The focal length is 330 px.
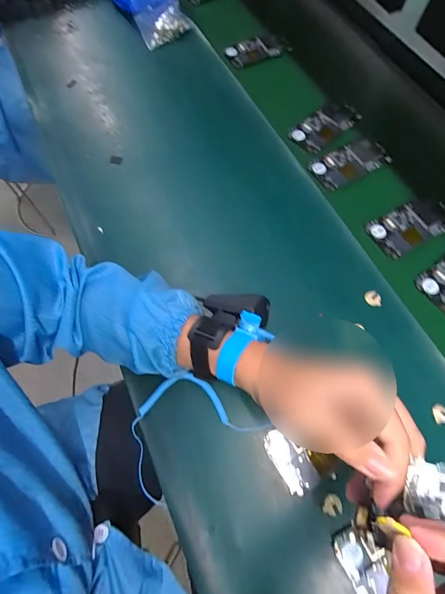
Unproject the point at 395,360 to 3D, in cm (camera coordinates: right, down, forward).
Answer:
(21.3, 7.8, 41.0)

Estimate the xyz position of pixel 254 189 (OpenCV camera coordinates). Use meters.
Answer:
(0.052, -0.173, 0.536)

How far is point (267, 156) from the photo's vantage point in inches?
20.44

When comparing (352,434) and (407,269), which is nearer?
(352,434)

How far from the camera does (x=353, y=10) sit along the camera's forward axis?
23.69 inches

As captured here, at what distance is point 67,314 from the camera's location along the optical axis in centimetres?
35.6

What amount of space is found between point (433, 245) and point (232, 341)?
34.6 centimetres

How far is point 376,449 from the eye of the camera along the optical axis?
220 mm

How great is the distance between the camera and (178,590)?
469 millimetres

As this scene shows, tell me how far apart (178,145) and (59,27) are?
39.5cm

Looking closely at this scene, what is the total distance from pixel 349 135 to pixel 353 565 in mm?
581

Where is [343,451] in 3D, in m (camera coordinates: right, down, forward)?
(0.081, 0.104, 0.223)

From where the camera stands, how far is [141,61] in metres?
0.629

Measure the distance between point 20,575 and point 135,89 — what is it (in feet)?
2.242

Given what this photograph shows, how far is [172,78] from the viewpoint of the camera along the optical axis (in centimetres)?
59.4

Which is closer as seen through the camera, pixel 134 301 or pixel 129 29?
pixel 134 301

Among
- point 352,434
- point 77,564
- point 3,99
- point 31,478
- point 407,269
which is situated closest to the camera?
point 352,434

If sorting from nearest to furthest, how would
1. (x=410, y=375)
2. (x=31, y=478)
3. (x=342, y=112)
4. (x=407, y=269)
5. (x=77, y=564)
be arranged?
(x=31, y=478), (x=77, y=564), (x=410, y=375), (x=407, y=269), (x=342, y=112)

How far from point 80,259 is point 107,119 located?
0.326 metres

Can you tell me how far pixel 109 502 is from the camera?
496 mm

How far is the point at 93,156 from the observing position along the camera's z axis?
1.859 ft

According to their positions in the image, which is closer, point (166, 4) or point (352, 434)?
point (352, 434)

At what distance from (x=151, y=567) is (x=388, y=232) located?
1.909 feet
